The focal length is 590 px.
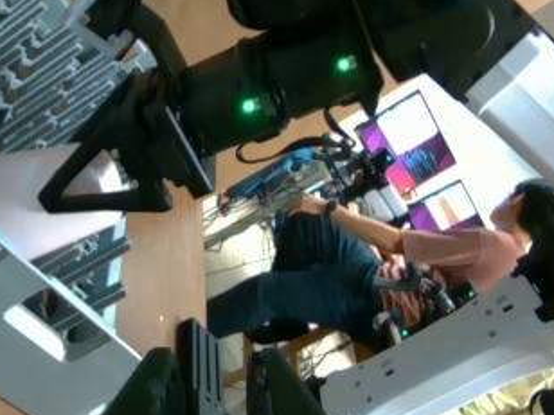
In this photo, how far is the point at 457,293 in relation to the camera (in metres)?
1.932

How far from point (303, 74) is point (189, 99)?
0.066m

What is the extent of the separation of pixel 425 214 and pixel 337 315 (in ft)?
4.011

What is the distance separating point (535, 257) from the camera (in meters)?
0.465

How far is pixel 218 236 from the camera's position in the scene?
301.2 cm

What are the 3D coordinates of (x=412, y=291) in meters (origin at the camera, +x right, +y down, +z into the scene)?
(0.432, 0.270, 1.966)

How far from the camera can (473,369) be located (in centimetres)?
46.3

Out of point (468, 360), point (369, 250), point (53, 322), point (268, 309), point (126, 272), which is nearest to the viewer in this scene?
point (53, 322)

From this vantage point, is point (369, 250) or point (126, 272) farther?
point (369, 250)

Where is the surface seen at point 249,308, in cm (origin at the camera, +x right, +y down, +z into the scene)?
(-10.2, 34.2, 202.6)

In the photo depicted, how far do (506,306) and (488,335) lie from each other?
0.026m

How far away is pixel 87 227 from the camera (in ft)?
1.190

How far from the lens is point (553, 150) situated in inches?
14.23

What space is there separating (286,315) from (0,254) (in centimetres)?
172.2

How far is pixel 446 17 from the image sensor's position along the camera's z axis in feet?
0.982

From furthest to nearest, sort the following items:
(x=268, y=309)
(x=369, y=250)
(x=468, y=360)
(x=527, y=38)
1. (x=369, y=250)
2. (x=268, y=309)
3. (x=468, y=360)
4. (x=527, y=38)

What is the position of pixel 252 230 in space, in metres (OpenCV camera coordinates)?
(-0.134, 0.118, 3.049)

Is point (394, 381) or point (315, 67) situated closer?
point (315, 67)

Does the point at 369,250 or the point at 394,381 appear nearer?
the point at 394,381

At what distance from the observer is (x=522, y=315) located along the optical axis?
45.1 centimetres

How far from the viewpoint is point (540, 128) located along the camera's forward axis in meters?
0.352

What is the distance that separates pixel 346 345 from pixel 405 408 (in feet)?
5.277

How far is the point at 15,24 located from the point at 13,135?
125 mm
